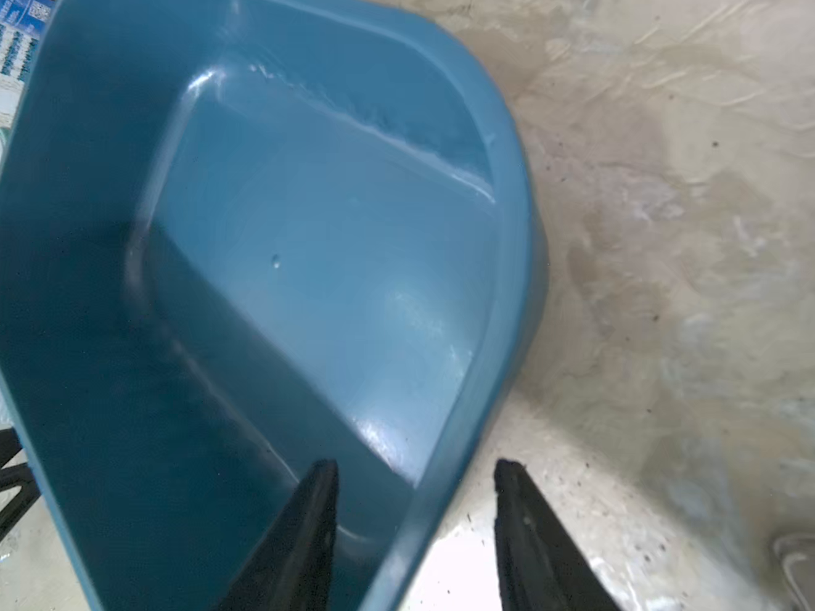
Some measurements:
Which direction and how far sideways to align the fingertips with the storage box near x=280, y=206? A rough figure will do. Left: 6 centimeters
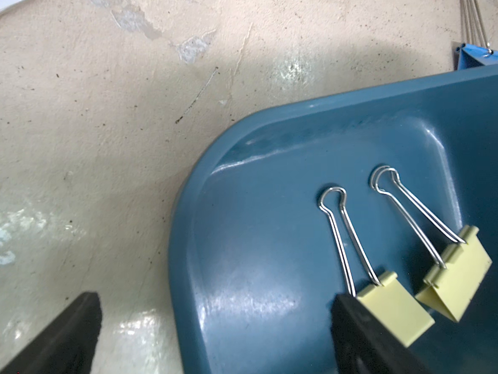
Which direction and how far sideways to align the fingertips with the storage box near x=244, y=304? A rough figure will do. Right: 1 centimeter
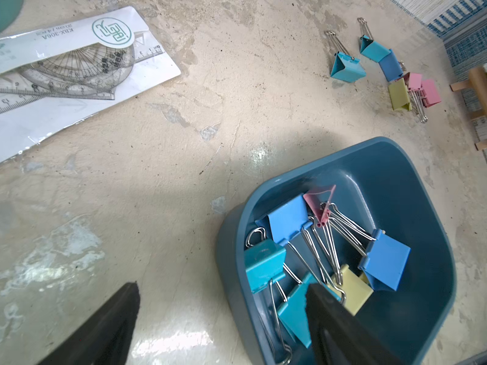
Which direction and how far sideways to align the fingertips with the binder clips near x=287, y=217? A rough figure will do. Right: 6 centimeters
